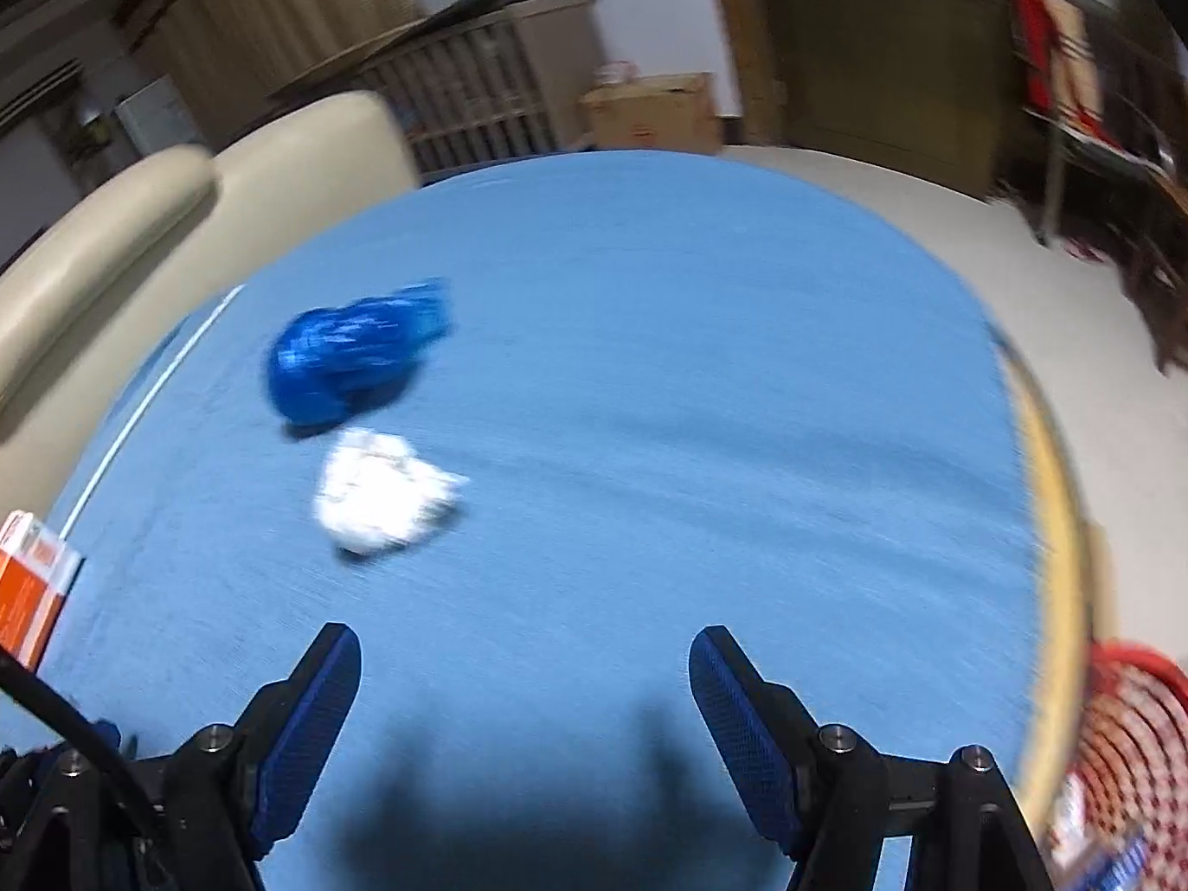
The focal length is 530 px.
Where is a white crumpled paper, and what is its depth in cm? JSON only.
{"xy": [386, 502], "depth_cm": 21.3}
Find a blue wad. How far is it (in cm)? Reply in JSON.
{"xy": [351, 365], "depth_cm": 27.9}
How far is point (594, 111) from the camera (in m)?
1.68
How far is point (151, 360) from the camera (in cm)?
55.7
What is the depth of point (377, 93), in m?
1.76
